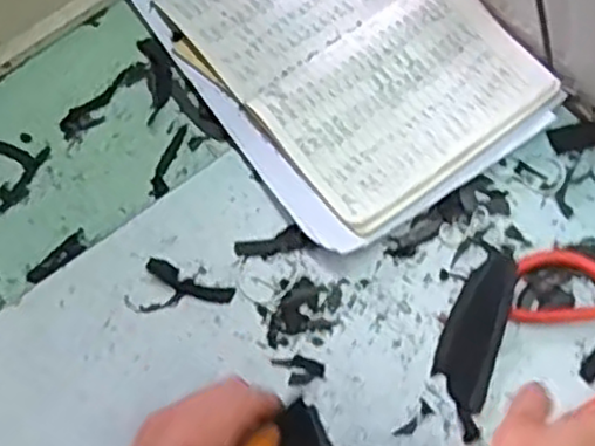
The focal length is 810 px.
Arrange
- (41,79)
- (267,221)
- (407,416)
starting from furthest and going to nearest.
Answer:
(41,79), (267,221), (407,416)

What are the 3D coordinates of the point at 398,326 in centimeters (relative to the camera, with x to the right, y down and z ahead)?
(7.2, 7.2, 56.8)

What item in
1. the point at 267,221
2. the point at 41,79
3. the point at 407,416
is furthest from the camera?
the point at 41,79

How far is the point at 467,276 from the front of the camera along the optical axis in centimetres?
57.8

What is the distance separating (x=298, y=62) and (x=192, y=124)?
96 mm

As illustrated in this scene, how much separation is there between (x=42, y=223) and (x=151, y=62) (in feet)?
0.51

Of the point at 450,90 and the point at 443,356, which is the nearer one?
the point at 443,356

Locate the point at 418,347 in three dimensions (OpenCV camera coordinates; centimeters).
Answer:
(8.5, 8.6, 56.1)

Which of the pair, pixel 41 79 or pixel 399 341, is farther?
pixel 41 79

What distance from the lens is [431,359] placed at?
0.56 m

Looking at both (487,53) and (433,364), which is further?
(487,53)

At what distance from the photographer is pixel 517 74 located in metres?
0.62

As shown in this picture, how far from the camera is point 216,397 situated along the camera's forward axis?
502mm

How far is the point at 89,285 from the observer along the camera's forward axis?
23.19 inches

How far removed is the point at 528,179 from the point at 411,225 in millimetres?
100

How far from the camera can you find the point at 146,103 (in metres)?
0.65

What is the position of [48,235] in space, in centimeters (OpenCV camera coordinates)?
(-18.1, 0.9, 61.2)

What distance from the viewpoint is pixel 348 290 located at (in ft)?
1.90

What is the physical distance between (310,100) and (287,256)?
12.0 centimetres

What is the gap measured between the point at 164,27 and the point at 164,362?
0.902 ft

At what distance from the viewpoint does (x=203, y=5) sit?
65.9 centimetres

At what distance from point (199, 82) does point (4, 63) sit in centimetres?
15.7

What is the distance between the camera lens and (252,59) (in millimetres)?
636
